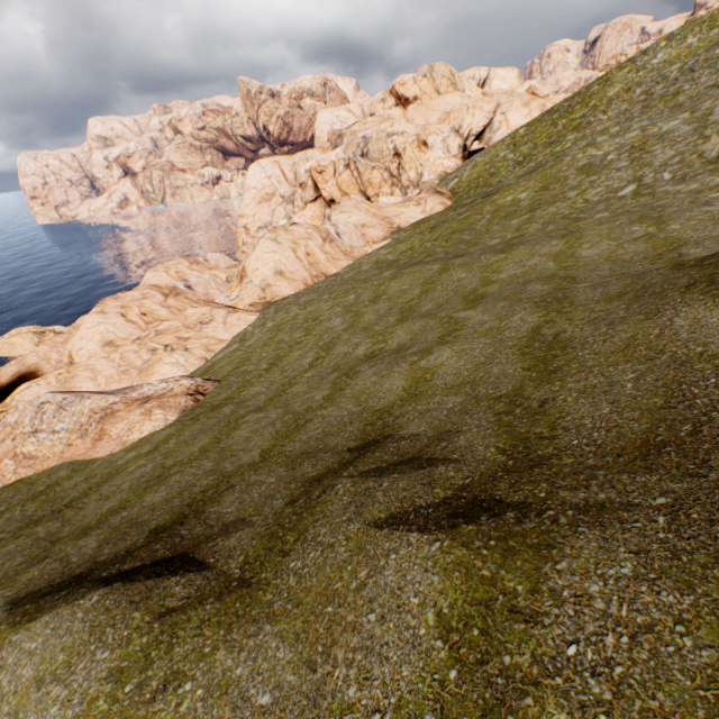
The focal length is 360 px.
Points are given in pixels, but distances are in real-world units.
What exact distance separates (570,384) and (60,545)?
38.5 ft

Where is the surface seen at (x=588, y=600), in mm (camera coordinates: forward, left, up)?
(2988, -1900, -2003)

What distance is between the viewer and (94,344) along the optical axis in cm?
2808

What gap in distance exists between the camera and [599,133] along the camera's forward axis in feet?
137

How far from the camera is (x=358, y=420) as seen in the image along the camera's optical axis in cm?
956

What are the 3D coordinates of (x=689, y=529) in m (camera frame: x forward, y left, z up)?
(3.25, -2.98, -1.54)

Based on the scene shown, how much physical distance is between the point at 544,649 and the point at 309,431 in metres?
7.79

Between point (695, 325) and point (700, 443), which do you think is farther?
point (695, 325)

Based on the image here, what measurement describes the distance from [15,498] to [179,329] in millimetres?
14299

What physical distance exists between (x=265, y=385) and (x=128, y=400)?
702 cm

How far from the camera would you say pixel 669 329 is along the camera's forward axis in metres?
6.52

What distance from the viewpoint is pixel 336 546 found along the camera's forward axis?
461cm

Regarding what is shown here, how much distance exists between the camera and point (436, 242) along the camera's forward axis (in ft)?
102

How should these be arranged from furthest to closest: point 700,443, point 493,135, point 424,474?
point 493,135 → point 424,474 → point 700,443

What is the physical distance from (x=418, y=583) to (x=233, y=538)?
3.80m

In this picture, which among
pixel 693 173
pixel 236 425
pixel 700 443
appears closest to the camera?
pixel 700 443

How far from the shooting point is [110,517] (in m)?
9.05

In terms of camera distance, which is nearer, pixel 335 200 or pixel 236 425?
pixel 236 425

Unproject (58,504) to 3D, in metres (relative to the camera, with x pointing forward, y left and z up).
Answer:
(11.41, 9.54, -4.62)

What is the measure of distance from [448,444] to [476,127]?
77199 millimetres

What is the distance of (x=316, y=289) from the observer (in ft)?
97.6

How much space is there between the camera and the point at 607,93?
157ft

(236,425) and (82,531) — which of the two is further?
(236,425)
